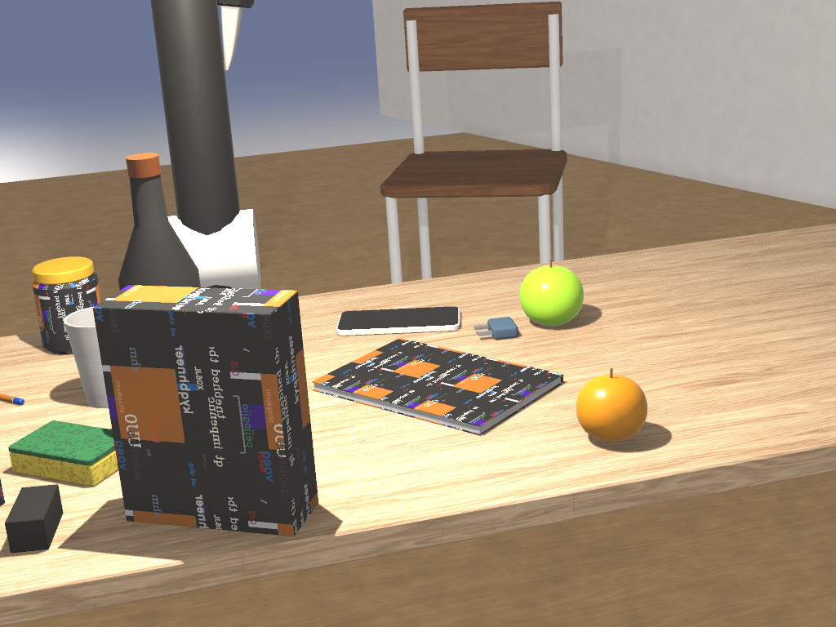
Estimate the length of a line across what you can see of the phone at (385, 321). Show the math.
Physical size ≈ 15.4 cm
Edges: (338, 323), (460, 318)
Size in the image = √((460 − 338)² + (323 − 318)²) = 122 px
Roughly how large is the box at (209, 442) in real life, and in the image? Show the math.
Physical size ≈ 21.2 cm
Edges: (194, 287), (218, 529)
Size in the image = √((218 − 194)² + (529 − 287)²) = 243 px
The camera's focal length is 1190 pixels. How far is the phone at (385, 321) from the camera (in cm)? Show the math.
Depth = focal length × physical size / size in the image = 1190 × 15.4 / 122 = 150.2 cm
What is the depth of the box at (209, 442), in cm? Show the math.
Depth = focal length × physical size / size in the image = 1190 × 21.2 / 243 = 103.8 cm
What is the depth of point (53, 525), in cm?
105.3
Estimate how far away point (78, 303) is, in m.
1.470
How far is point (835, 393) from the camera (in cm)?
124.0
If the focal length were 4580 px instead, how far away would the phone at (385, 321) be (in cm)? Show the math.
Depth = focal length × physical size / size in the image = 4580 × 15.4 / 122 = 578.1 cm
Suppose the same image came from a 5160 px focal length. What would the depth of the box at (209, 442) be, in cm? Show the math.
Depth = focal length × physical size / size in the image = 5160 × 21.2 / 243 = 450.2 cm
